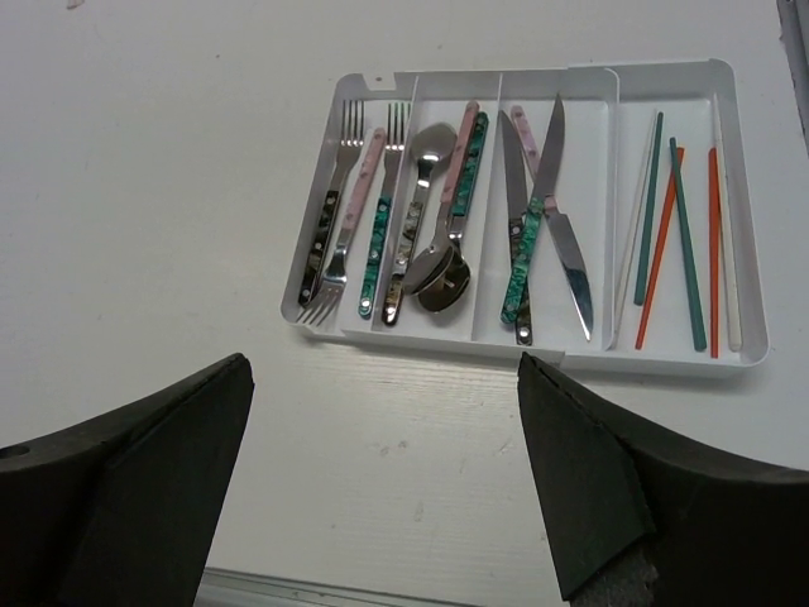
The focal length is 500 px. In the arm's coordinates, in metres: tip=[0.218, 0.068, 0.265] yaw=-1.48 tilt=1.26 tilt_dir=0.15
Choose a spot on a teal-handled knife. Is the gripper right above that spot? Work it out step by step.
Teal-handled knife: pixel (546, 177)
Going straight down, the gripper lands at: (458, 448)
Error right in the picture ≈ 0.086 m
Error up in the picture ≈ 0.233 m
Picture right, in the arm's axes = (cos(yaw), sin(yaw)) = (cos(-1.48), sin(-1.48)) = (0.091, -0.996)
Picture up, in the arm's axes = (-sin(yaw), cos(yaw)) = (0.996, 0.091)
Move = error right × picture right + error up × picture up = 0.086 × (0.091, -0.996) + 0.233 × (0.996, 0.091) = (0.240, -0.064) m
Goal = tip + move = (0.218, 0.068) + (0.240, -0.064) = (0.458, 0.004) m
Length of the move = √(0.240² + (-0.064)²) = 0.248 m
Lined up (within 0.02 m)? 0.248 ≥ 0.02, so no
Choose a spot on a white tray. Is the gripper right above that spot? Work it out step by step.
White tray: pixel (611, 100)
Going straight down, the gripper lands at: (458, 448)
Error right in the picture ≈ 0.153 m
Error up in the picture ≈ 0.310 m
Picture right, in the arm's axes = (cos(yaw), sin(yaw)) = (cos(-1.48), sin(-1.48)) = (0.091, -0.996)
Picture up, in the arm's axes = (-sin(yaw), cos(yaw)) = (0.996, 0.091)
Move = error right × picture right + error up × picture up = 0.153 × (0.091, -0.996) + 0.310 × (0.996, 0.091) = (0.323, -0.124) m
Goal = tip + move = (0.218, 0.068) + (0.323, -0.124) = (0.541, -0.056) m
Length of the move = √(0.323² + (-0.124)²) = 0.346 m
Lined up (within 0.02 m)? 0.346 ≥ 0.02, so no
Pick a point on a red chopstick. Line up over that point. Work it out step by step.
Red chopstick: pixel (680, 151)
Going straight down, the gripper lands at: (458, 448)
Error right in the picture ≈ 0.203 m
Error up in the picture ≈ 0.249 m
Picture right, in the arm's axes = (cos(yaw), sin(yaw)) = (cos(-1.48), sin(-1.48)) = (0.091, -0.996)
Picture up, in the arm's axes = (-sin(yaw), cos(yaw)) = (0.996, 0.091)
Move = error right × picture right + error up × picture up = 0.203 × (0.091, -0.996) + 0.249 × (0.996, 0.091) = (0.266, -0.180) m
Goal = tip + move = (0.218, 0.068) + (0.266, -0.180) = (0.484, -0.112) m
Length of the move = √(0.266² + (-0.180)²) = 0.321 m
Lined up to begin with (within 0.02 m)? 0.321 ≥ 0.02, so no
